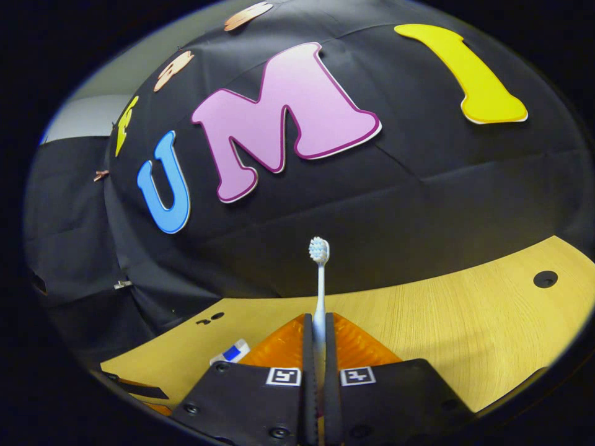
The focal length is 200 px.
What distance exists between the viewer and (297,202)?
37.2 cm

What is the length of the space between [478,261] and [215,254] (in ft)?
2.17

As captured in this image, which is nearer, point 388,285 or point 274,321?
point 388,285

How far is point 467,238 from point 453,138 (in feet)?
0.68

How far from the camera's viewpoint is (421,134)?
240 mm

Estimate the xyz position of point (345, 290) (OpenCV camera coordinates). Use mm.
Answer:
(111, 181, 436)

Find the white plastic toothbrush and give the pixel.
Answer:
(319, 279)

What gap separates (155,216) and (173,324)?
2.043 ft

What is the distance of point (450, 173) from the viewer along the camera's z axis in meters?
0.24

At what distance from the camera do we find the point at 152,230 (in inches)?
25.55

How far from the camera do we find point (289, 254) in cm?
44.0

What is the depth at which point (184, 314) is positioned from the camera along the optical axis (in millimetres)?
740

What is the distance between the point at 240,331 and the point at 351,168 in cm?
49.3

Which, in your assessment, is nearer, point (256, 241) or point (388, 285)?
point (388, 285)

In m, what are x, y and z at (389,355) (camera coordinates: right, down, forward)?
(0.042, 0.071, 0.067)

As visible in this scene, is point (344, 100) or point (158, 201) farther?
point (158, 201)

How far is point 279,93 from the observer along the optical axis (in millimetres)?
294

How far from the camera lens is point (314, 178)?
33.9 cm
